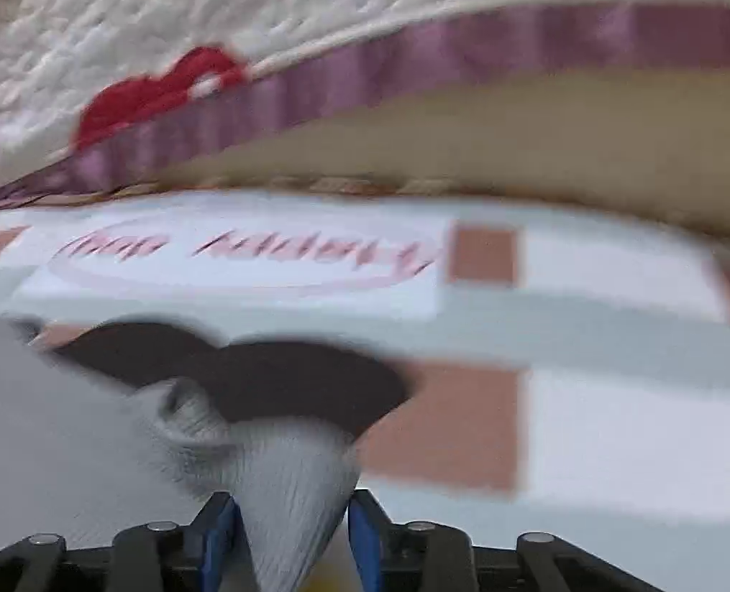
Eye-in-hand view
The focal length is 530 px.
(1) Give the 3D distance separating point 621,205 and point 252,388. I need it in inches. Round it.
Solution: 12 inches.
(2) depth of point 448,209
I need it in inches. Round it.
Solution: 15 inches.
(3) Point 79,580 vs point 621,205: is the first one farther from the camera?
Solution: No.
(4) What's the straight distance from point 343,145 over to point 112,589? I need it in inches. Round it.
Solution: 14 inches.
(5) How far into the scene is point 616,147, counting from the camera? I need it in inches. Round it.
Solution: 14 inches.
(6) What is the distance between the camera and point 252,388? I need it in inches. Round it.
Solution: 9 inches.
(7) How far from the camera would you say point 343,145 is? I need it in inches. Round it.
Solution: 16 inches.
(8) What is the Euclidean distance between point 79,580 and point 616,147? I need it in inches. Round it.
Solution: 15 inches.
